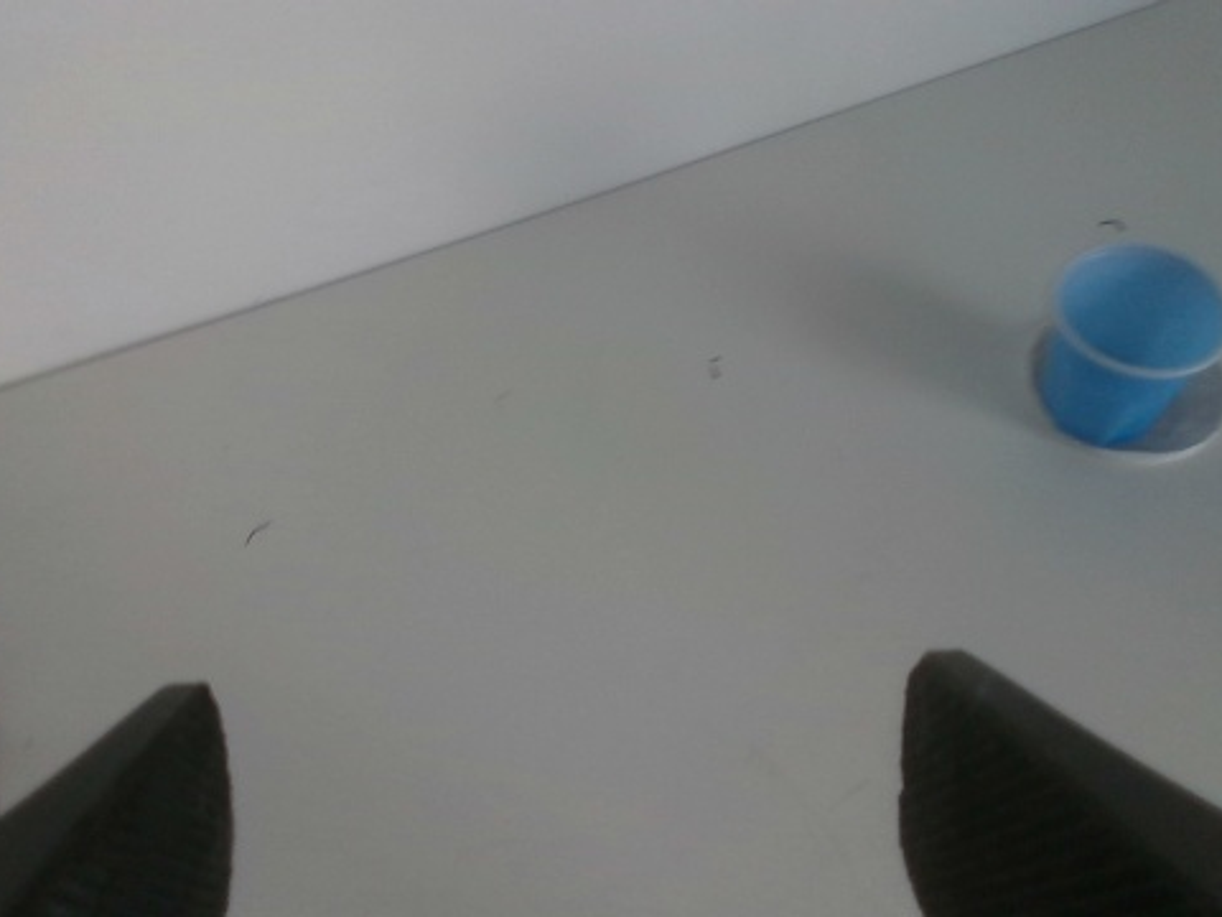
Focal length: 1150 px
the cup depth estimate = 0.492 m.
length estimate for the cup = 0.089 m.
